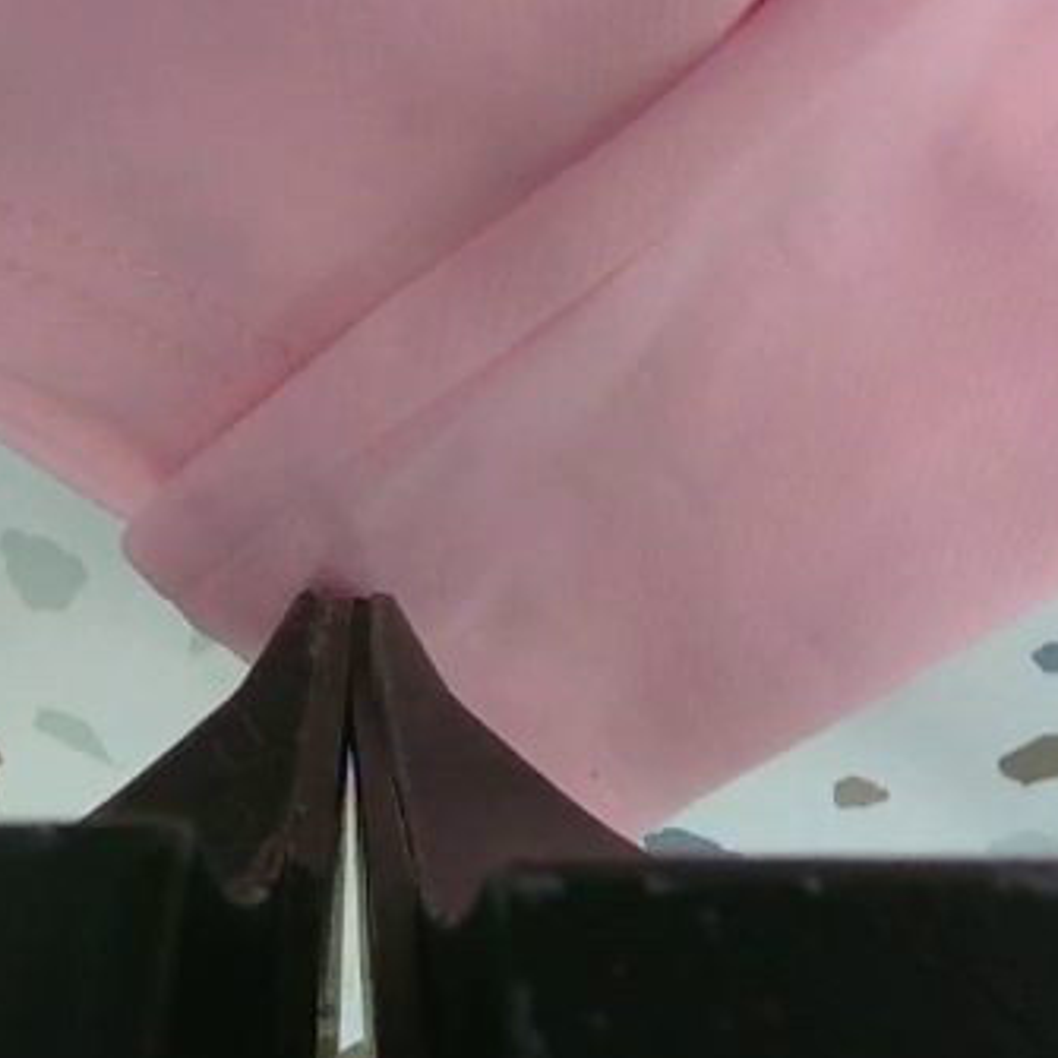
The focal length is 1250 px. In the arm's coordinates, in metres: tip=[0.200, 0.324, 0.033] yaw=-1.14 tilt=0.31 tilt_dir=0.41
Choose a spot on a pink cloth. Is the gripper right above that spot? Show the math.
Pink cloth: at (674, 187)
Going straight down, the gripper lands at: (349, 516)
Error right in the image ≈ 0.035 m
Error up in the image ≈ 0.051 m
Image right, in the arm's axes = (cos(yaw), sin(yaw)) = (cos(-1.14), sin(-1.14)) = (0.418, -0.909)
Image up, in the arm's axes = (-sin(yaw), cos(yaw)) = (0.909, 0.418)
Move = error right × image right + error up × image up = 0.035 × (0.418, -0.909) + 0.051 × (0.909, 0.418) = (0.061, -0.010) m
Target = tip + move = (0.200, 0.324) + (0.061, -0.010) = (0.261, 0.314) m
Distance to move = √(0.061² + (-0.010)²) = 0.062 m
Lined up (within 0.02 m)? 0.062 ≥ 0.02, so no
